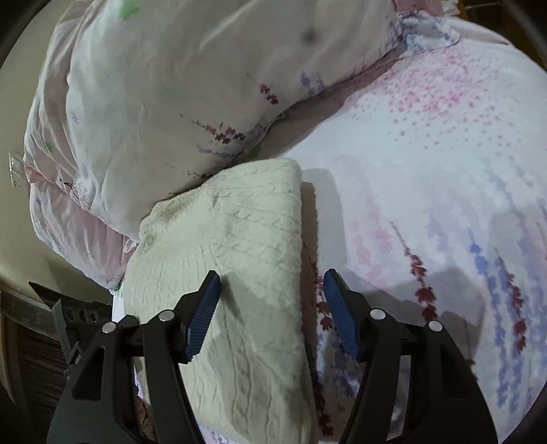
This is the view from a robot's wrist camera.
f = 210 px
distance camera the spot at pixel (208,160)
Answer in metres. Roughly 0.205 meters.
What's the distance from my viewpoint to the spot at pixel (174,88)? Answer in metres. Roughly 0.121 meters.
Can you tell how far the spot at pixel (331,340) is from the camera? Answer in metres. Roughly 0.107 meters.
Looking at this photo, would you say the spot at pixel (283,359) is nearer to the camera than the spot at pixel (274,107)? Yep.
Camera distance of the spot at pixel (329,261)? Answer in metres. Roughly 0.128 meters.
